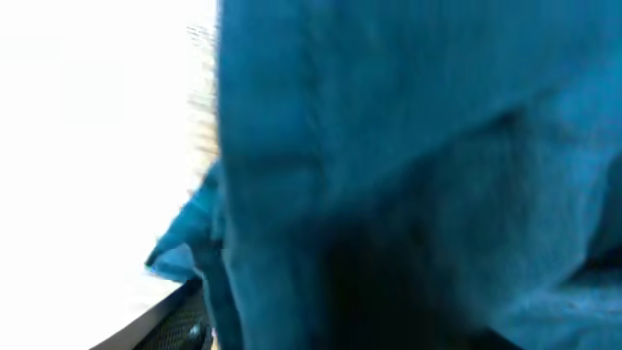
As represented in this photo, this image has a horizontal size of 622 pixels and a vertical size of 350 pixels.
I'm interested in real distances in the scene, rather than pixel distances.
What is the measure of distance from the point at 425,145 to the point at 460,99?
0.018 meters

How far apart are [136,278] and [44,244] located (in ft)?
0.086

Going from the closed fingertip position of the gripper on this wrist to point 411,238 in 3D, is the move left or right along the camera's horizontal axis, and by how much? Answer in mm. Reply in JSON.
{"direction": "right", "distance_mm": 35}

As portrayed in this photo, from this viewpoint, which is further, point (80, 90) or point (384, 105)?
point (384, 105)

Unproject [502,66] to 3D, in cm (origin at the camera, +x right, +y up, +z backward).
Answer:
(6.2, 3.6, -10.2)

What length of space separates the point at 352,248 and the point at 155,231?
61mm

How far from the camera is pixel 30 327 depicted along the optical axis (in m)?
0.098

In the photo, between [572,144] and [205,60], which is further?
[572,144]

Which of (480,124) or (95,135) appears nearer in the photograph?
(95,135)

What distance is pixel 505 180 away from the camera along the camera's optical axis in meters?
0.114

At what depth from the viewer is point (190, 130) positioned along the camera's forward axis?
81mm

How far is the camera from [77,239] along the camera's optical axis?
0.291 feet

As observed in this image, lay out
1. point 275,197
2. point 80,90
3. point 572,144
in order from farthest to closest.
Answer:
point 572,144
point 275,197
point 80,90

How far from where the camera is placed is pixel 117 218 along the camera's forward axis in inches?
3.45

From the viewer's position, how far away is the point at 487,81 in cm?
10.3

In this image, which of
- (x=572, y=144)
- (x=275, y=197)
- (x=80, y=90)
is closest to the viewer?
(x=80, y=90)

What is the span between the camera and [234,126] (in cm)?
8.5

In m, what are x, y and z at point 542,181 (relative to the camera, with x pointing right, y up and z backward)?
(0.087, -0.002, -0.117)

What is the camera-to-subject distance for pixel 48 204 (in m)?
0.084

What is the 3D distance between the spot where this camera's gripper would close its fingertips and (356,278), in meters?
0.018

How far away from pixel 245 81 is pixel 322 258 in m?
0.059

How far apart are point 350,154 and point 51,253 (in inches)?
3.63

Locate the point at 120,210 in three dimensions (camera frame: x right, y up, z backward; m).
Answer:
(-0.053, -0.010, -0.087)

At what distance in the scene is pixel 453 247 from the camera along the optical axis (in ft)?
0.364

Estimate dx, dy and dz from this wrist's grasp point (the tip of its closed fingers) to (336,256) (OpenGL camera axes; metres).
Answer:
(0.009, 0.007, -0.009)

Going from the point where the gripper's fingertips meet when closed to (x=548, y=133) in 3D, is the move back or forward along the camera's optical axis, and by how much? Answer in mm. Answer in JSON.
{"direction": "forward", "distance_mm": 19}
